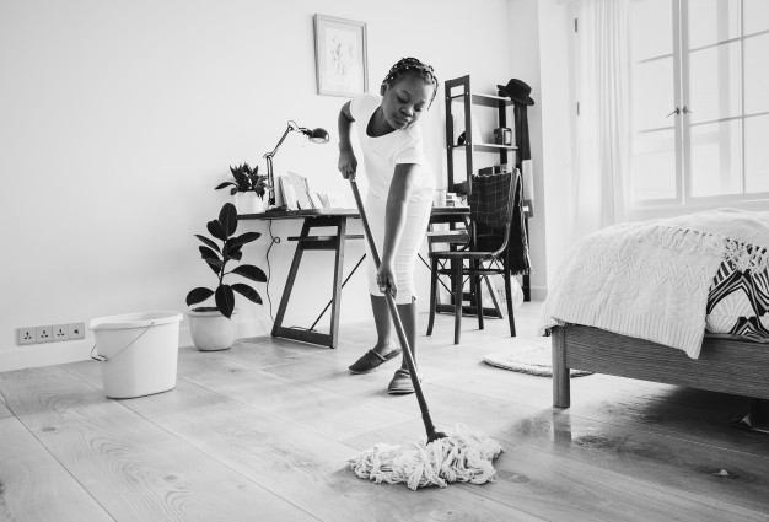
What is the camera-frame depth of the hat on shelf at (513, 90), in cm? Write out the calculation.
Edge pixels: (496, 86), (534, 103)
Real span across the line of sight: about 31.1 cm
Apparent span = sqrt((534 - 496)^2 + (103 - 86)^2) = 42 px
Focal length: about 630 px
Distance = focal length * real span / apparent span = 630 * 31.1 / 42 = 466.5 cm
